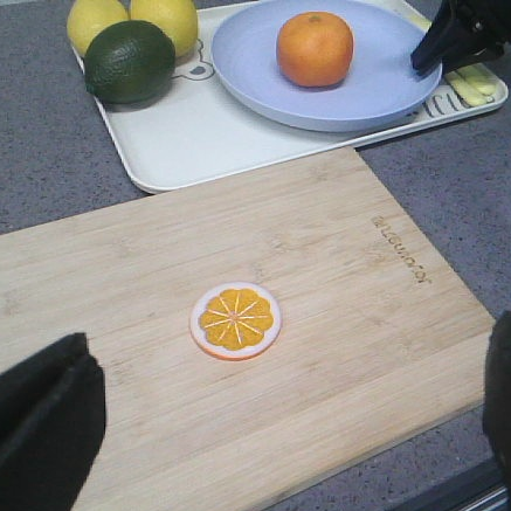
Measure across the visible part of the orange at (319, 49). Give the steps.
Physical size ≈ 7.1 cm
Edge pixels: (276, 49), (352, 49)
Size in pixels = 352 - 276 = 76 px
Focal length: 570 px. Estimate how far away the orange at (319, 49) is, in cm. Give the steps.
Distance = focal length · physical size / size in pixels = 570 · 7.1 / 76 = 53.2 cm
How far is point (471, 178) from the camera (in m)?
0.491
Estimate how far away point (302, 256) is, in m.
0.406
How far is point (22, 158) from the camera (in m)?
0.472
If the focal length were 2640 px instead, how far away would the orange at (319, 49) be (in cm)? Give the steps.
Distance = focal length · physical size / size in pixels = 2640 · 7.1 / 76 = 246.6 cm
